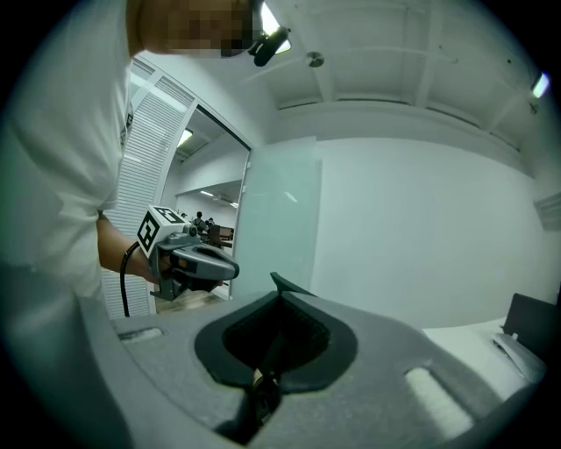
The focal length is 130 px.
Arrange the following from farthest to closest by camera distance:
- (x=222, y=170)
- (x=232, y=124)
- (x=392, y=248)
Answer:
(x=222, y=170) → (x=232, y=124) → (x=392, y=248)

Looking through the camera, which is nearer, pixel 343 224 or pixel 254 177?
pixel 343 224

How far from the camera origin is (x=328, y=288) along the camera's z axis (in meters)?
1.379

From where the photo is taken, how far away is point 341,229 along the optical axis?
1410 mm

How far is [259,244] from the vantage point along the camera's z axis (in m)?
1.531

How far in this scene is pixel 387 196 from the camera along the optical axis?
1222 mm

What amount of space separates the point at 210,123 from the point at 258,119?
187.5 centimetres

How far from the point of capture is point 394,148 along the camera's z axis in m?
1.213

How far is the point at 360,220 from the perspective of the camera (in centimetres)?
132.9

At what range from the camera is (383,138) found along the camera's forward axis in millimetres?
1282

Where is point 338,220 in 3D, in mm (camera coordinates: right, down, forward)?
(659, -38, 1433)

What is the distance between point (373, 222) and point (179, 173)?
603.4cm

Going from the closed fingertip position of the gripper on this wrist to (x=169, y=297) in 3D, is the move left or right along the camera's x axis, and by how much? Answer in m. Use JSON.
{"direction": "left", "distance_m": 0.189}

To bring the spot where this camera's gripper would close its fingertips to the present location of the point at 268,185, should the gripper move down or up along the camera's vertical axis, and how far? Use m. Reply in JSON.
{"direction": "up", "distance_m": 0.520}

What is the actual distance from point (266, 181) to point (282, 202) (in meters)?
0.375

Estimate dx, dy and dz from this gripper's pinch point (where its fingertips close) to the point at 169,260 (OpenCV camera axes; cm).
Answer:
(-17.0, 0.6, 6.3)

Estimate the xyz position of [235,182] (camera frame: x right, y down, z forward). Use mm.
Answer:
(-995, -897, 2727)

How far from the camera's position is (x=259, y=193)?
1.609 meters

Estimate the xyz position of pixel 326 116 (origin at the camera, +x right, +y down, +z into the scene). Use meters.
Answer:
(0.775, -1.836, 1.817)

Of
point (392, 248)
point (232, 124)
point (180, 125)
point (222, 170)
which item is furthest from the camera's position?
point (222, 170)

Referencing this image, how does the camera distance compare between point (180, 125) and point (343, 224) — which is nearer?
point (180, 125)

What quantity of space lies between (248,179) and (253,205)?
0.399 m

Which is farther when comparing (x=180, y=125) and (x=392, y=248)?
(x=392, y=248)

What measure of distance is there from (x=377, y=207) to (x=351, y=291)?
0.973 meters

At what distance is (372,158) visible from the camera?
4.360 ft

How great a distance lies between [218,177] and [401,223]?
136.83 inches

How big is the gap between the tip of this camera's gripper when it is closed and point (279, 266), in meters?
1.362
